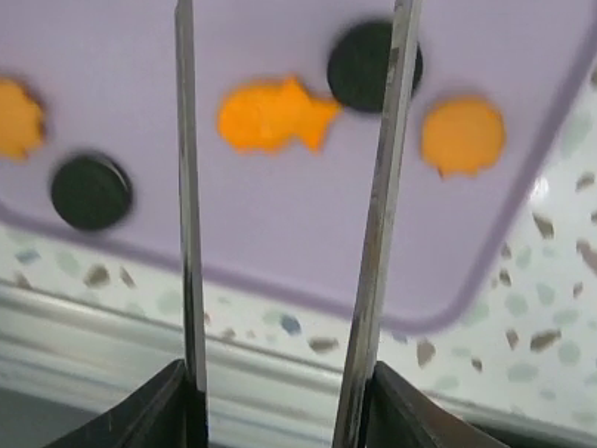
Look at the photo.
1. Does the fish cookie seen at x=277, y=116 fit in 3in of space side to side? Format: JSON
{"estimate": true}
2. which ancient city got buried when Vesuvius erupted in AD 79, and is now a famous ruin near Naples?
Pompeii was buried by the eruption of Vesuvius in AD 79.
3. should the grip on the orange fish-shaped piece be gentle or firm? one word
gentle
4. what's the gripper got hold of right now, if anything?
nothing
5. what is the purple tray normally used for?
holding or carrying small items
